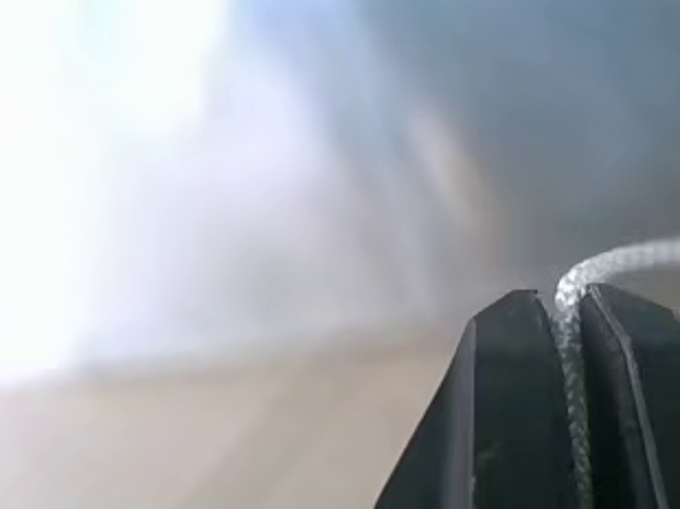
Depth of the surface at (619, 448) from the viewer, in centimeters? About 6.6 centimeters
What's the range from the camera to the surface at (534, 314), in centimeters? About 8.2 centimeters
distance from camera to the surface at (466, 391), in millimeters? About 71 millimeters
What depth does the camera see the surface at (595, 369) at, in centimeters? About 7.8 centimeters
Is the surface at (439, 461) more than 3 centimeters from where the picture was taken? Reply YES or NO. YES
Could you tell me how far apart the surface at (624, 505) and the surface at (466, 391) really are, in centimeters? About 1.6 centimeters
